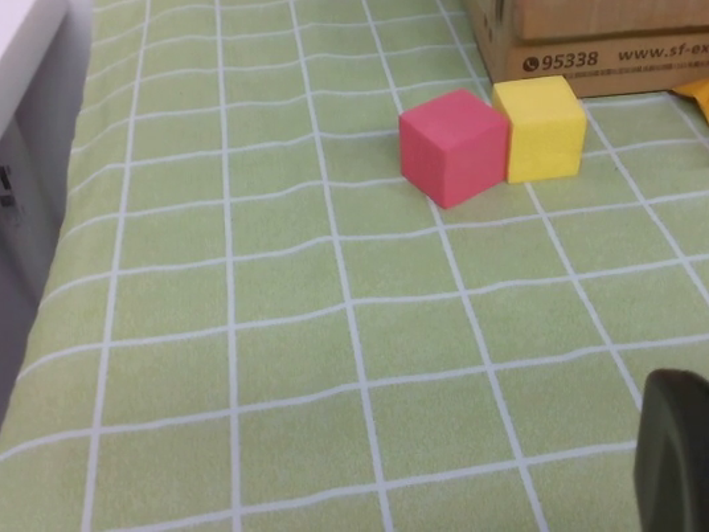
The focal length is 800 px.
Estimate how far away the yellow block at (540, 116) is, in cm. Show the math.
True size ≈ 5.0 cm
Opposite edges: (535, 78), (548, 177)
Size in pixels = √((548 - 535)² + (177 - 78)²) = 100 px
Distance from the camera = focal length · true size / size in pixels = 800 · 5.0 / 100 = 40.0 cm
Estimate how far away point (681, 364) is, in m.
0.312
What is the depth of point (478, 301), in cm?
33.9
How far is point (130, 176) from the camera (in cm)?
40.9
